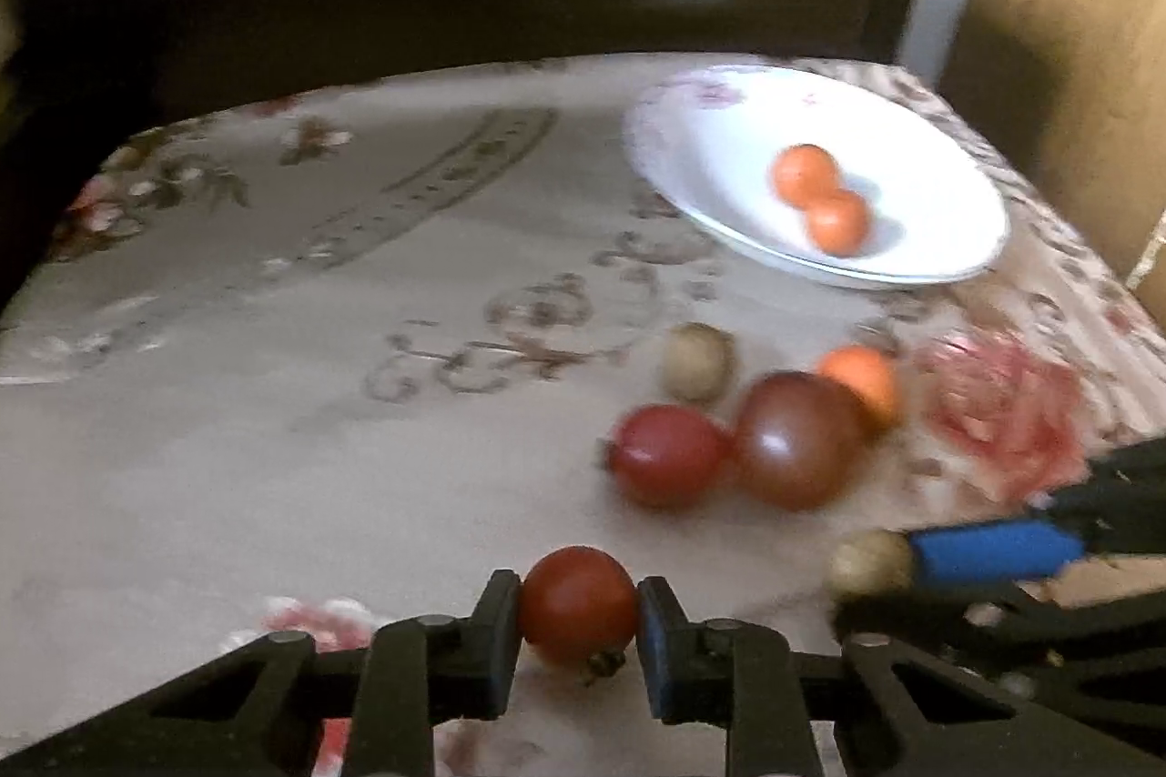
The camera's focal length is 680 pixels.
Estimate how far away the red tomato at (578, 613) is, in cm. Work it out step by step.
Real span ≈ 2.7 cm
Edges: (578, 546), (578, 664)
Span in pixels = 664 − 546 = 118 px
Distance = focal length × real span / span in pixels = 680 × 2.7 / 118 = 15.6 cm
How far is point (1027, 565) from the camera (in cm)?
14.8
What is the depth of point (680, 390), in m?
0.228
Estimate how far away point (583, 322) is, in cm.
25.3
